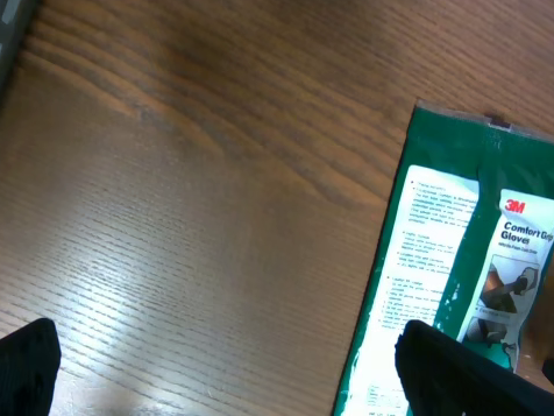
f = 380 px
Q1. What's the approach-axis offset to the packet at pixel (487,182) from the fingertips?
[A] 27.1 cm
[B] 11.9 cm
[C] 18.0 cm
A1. C

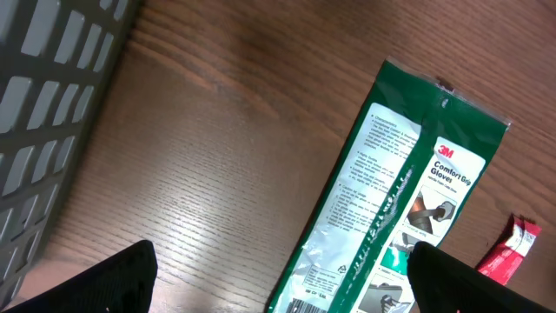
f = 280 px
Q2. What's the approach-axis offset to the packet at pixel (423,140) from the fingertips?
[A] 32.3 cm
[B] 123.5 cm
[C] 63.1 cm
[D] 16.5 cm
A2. D

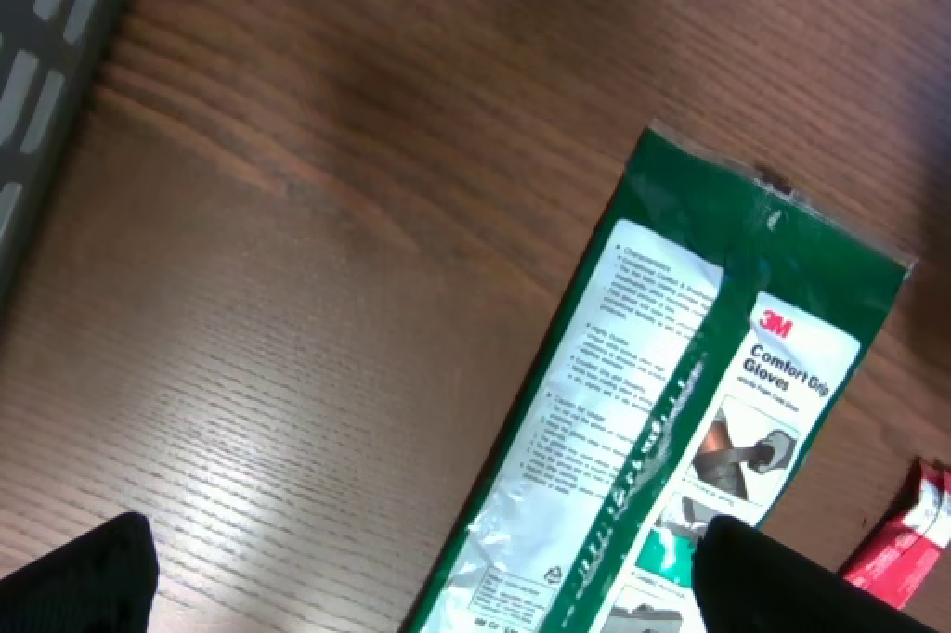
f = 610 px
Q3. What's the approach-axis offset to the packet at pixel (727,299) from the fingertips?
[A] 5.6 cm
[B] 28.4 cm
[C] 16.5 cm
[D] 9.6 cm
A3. C

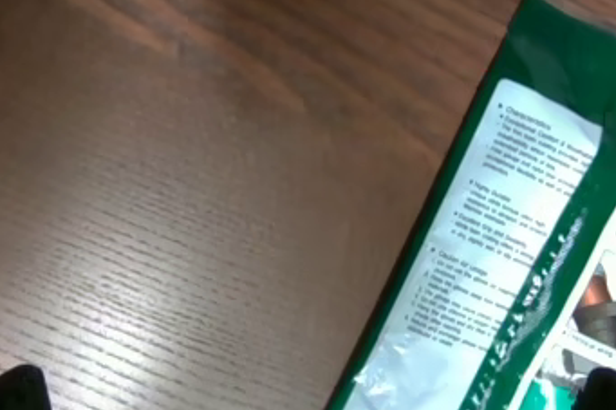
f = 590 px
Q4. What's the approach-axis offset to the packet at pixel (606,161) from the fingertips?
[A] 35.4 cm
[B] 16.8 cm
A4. B

